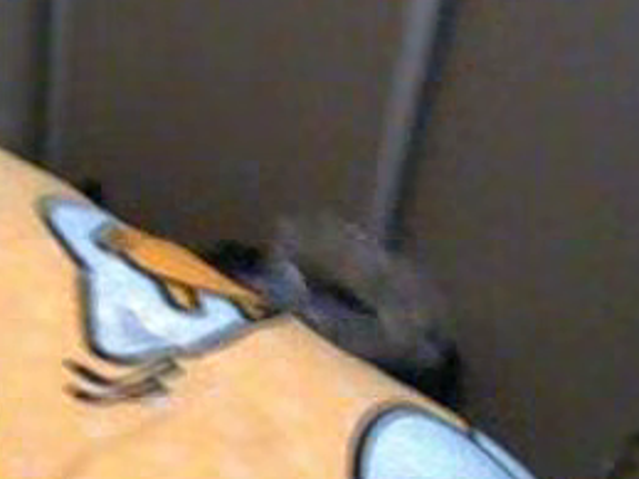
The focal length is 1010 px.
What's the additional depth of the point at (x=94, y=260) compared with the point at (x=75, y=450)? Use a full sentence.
The front-to-back separation from the point at (x=75, y=450) back to the point at (x=94, y=260) is 12.4 centimeters.
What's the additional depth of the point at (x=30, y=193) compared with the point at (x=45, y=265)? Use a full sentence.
The front-to-back separation from the point at (x=45, y=265) back to the point at (x=30, y=193) is 7.3 centimeters.
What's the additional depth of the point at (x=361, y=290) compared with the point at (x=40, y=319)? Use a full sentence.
The front-to-back separation from the point at (x=40, y=319) back to the point at (x=361, y=290) is 72.8 centimeters.
